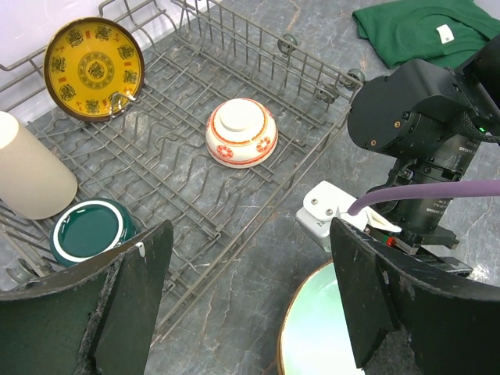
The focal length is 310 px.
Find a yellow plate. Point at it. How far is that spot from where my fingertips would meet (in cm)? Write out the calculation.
Where the fingertips would meet: at (251, 227), depth ≈ 14.9 cm
Yellow plate: at (94, 62), depth ≈ 45.0 cm
Ahead = object depth - fingertip depth = 45.0 - 14.9 = 30.1 cm
Right of the fingertips ≈ -23.5 cm
Down from the fingertips ≈ -20.6 cm
Total distance = √(ahead² + right² + down²) = √(30.1² + (-23.5)² + (-20.6)²) = 43.4 cm
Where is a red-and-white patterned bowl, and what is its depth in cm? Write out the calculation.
Location: (242, 132)
Edges: (206, 133), (277, 133)
Size in the image = 277 - 206 = 71 px
Real size ≈ 10.5 cm
Distance = focal length · real size / size in the image = 310 · 10.5 / 71 = 45.8 cm
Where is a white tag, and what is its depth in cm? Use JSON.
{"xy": [445, 31], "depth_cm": 59.5}
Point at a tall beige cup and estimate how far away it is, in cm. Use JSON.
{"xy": [39, 187], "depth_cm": 37.0}
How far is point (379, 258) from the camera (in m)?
0.094
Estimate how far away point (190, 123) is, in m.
0.500
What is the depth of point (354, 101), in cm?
24.4
